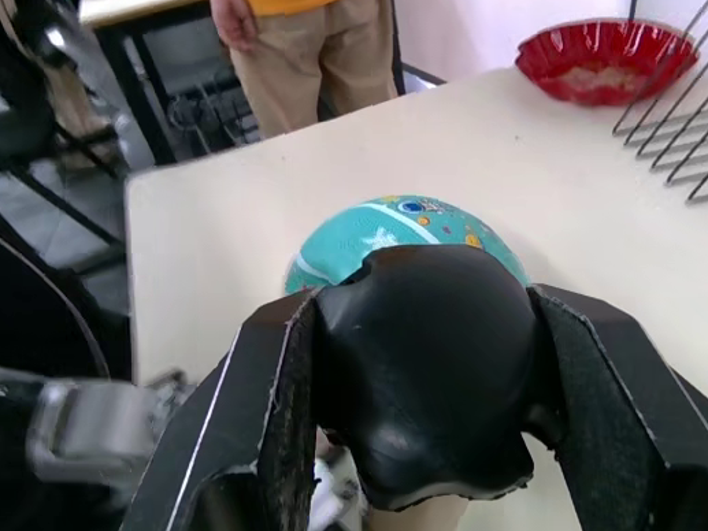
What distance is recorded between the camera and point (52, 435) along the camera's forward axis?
335 millimetres

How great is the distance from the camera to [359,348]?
0.267ft

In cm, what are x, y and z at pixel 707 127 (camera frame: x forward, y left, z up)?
(60.5, -41.2, 16.1)

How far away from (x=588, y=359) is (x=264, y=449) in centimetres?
4.4

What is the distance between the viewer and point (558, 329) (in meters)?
0.082

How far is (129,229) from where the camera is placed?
2.231 ft

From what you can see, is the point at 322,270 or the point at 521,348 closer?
the point at 521,348

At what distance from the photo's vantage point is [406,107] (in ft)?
2.569

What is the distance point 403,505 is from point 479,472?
0.012m

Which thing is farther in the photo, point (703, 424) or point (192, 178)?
point (192, 178)

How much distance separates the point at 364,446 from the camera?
0.077 m

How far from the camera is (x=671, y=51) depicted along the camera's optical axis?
670mm

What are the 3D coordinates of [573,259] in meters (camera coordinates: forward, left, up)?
(0.502, -0.208, 0.006)

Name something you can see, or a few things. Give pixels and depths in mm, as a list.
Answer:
- black T-handle (421, 372): 78 mm

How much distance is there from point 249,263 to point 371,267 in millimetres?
504

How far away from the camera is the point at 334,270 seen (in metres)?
0.330

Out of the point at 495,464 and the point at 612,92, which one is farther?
the point at 612,92

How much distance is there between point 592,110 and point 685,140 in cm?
12.5
